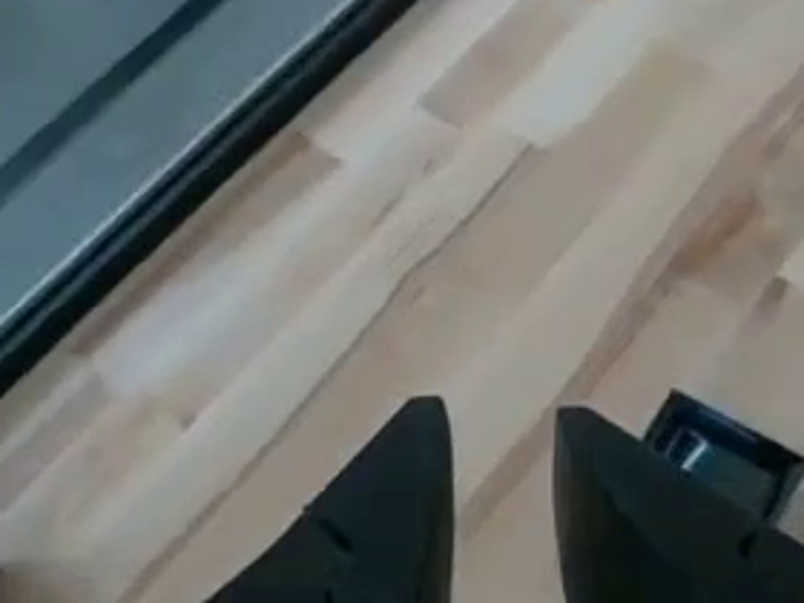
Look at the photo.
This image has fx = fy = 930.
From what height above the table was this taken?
Around 40.0 cm

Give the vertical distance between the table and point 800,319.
Around 0.0 cm

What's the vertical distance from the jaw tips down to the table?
Around 29.6 cm

